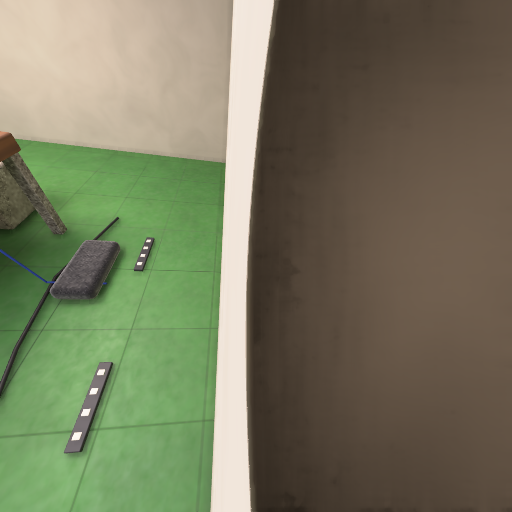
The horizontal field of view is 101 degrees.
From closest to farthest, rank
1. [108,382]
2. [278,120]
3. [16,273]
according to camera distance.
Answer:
[278,120] < [108,382] < [16,273]

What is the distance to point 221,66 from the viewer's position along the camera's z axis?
2.204 metres

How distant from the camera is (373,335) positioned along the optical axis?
113mm

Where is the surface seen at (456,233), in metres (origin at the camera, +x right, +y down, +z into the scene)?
(0.072, -0.008, 0.075)

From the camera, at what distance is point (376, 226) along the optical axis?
11.4 cm

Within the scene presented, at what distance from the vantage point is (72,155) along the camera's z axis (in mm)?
2458

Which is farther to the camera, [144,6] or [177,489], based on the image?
[144,6]

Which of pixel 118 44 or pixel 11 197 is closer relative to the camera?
pixel 11 197

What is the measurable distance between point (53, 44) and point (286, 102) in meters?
3.155

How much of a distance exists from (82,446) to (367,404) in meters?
1.285

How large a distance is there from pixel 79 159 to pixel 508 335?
3360 millimetres

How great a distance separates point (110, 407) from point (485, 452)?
133.9cm

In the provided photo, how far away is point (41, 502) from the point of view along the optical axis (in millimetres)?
765

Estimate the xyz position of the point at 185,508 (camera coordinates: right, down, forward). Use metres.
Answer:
(-0.270, 0.967, 0.805)

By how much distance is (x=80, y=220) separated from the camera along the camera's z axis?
1761 millimetres

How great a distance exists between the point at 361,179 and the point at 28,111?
12.361 feet

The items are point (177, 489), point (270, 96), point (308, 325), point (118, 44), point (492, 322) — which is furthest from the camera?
point (118, 44)

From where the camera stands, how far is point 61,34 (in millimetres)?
1956

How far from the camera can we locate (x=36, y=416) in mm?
916

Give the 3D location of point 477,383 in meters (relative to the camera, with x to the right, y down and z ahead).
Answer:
(0.071, 0.041, 0.067)

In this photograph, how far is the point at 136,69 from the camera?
216.9 centimetres

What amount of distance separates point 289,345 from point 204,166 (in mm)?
2919

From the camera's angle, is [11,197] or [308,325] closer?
[308,325]
